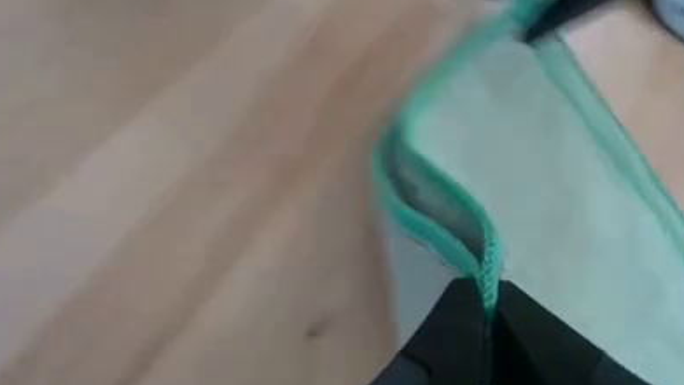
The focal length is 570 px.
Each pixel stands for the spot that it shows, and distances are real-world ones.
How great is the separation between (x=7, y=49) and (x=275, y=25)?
0.07 meters

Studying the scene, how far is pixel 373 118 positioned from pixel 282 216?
0.151 feet

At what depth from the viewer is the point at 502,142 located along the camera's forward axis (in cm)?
20.9

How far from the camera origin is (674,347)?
0.722 ft

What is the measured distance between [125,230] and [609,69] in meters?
0.21

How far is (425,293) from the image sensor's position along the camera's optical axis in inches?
6.98

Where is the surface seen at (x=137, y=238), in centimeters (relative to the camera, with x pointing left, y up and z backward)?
(5.0, -1.2, -14.9)

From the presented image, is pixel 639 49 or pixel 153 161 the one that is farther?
pixel 639 49

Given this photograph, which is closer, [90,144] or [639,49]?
[90,144]

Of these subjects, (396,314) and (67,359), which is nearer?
(67,359)

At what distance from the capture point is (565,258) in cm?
20.8

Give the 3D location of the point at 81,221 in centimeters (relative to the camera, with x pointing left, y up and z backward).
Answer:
(6.1, -0.7, -14.5)

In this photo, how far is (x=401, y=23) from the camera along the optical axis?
20.2cm

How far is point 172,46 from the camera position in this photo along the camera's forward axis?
165 millimetres

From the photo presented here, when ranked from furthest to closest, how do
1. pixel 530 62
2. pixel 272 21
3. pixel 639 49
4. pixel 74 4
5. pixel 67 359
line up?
pixel 639 49
pixel 530 62
pixel 272 21
pixel 74 4
pixel 67 359

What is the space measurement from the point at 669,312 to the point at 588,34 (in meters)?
0.13

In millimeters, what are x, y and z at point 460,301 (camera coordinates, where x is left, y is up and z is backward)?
(-20, -18, -93)

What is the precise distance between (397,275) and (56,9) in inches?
4.52

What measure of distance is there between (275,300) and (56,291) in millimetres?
51

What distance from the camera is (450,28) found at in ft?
0.69

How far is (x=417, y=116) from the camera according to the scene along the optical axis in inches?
7.64

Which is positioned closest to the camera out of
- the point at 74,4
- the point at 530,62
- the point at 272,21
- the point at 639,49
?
the point at 74,4

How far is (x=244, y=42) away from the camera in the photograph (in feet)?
0.57
